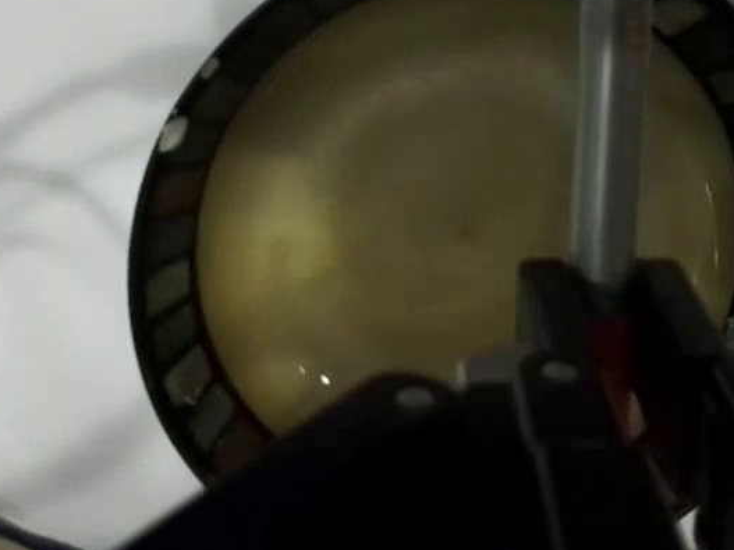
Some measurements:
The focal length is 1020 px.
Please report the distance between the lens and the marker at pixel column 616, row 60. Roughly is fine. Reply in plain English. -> Judging by eye, the marker at pixel column 616, row 60 is 164 mm from the camera.
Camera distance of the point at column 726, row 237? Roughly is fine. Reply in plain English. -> Judging by eye, the point at column 726, row 237 is 314 mm from the camera.
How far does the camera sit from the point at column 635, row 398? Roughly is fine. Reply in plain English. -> Judging by eye, the point at column 635, row 398 is 164 mm from the camera.
